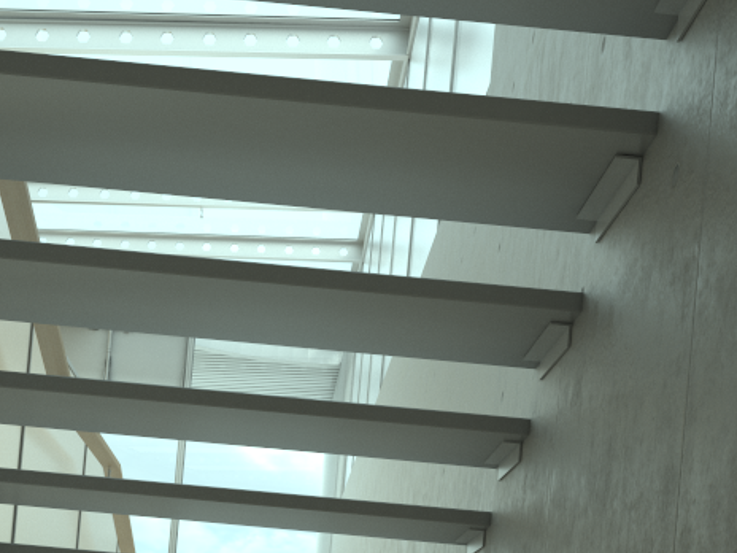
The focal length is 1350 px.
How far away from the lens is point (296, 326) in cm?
310

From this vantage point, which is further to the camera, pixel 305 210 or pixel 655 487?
pixel 305 210

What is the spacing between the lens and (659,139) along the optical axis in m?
2.40

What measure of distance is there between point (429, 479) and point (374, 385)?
17.8 feet

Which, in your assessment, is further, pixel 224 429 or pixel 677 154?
pixel 224 429

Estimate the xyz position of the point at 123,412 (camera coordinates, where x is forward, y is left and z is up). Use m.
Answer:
(3.38, 0.61, -0.33)

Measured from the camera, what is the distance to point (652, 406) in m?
2.18

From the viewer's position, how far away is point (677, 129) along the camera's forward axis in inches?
90.4

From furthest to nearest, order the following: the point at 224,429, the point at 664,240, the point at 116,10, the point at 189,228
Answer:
the point at 189,228 > the point at 116,10 > the point at 224,429 > the point at 664,240

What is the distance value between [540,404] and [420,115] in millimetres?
966

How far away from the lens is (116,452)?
54.0ft

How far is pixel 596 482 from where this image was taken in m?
2.48

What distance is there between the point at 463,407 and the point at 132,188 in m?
2.04

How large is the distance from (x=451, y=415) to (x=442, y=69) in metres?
4.49

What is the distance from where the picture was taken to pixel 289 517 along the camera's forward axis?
383cm

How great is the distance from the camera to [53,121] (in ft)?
8.37

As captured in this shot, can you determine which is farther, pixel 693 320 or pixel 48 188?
pixel 48 188

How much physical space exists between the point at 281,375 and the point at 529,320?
1405 centimetres

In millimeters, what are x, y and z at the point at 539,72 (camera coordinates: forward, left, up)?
(3867, -441, 501)

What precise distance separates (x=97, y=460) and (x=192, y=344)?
35.1ft

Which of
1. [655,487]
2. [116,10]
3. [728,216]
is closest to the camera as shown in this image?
[728,216]

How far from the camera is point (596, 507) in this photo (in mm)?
2448

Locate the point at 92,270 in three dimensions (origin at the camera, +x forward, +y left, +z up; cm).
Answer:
(283, 56, 1)
